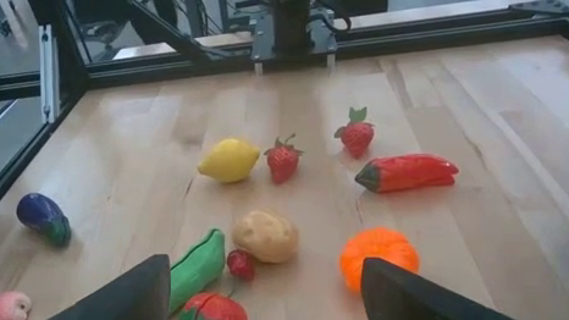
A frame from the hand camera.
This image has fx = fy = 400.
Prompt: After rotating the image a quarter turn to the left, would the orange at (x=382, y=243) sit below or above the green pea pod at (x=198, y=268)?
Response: Above.

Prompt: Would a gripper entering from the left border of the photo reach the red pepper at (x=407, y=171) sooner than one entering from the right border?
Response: No.

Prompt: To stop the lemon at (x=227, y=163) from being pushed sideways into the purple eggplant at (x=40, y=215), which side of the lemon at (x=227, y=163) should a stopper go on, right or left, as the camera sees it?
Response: Left.

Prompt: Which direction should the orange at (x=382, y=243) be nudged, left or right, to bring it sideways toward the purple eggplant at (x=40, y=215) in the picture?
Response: Left.

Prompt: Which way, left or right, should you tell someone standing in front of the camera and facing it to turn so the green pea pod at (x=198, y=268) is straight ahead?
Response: Right.

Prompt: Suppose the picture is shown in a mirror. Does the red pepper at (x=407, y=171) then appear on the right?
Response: No.

